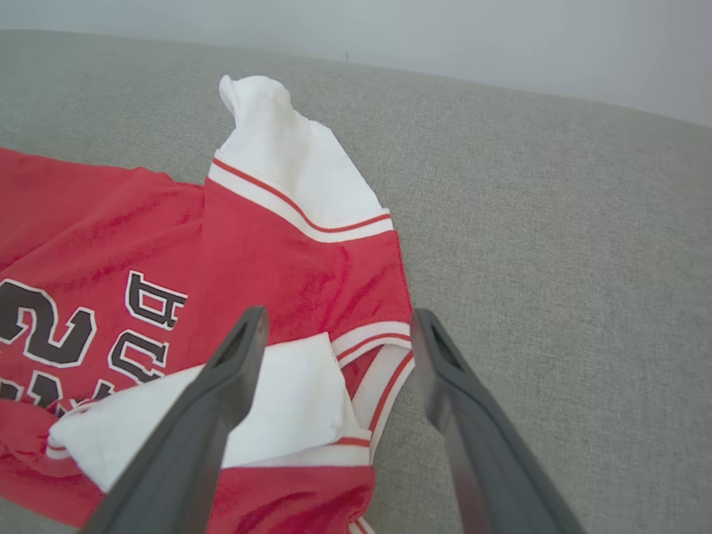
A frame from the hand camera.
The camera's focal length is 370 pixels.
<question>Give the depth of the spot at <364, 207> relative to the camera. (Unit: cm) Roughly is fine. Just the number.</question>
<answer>25</answer>
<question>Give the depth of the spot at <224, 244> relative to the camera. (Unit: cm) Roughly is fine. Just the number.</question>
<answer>22</answer>
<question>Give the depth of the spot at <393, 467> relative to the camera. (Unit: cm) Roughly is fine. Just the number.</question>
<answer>19</answer>
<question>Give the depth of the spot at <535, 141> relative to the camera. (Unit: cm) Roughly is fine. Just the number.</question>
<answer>30</answer>
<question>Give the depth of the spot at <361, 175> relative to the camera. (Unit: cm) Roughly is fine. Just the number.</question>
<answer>28</answer>
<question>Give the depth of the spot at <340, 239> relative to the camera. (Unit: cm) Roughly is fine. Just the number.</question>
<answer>25</answer>
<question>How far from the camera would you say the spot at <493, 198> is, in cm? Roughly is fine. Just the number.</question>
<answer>27</answer>
